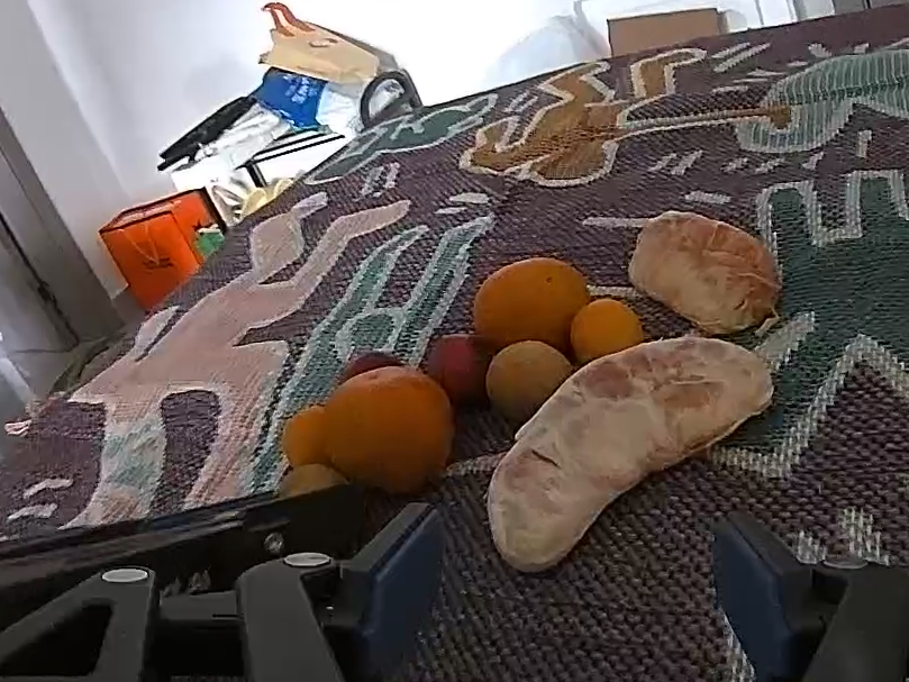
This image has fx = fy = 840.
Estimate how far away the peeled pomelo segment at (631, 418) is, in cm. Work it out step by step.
True span ≈ 8.5 cm
Endpoints: (490, 523), (732, 344)
Span in pixels = √((732 − 490)² + (523 − 344)²) = 301 px
Distance from the camera = focal length × true span / span in pixels = 840 × 8.5 / 301 = 23.7 cm
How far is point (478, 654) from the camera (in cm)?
19.2
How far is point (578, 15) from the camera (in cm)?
173.7
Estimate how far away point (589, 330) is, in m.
0.264
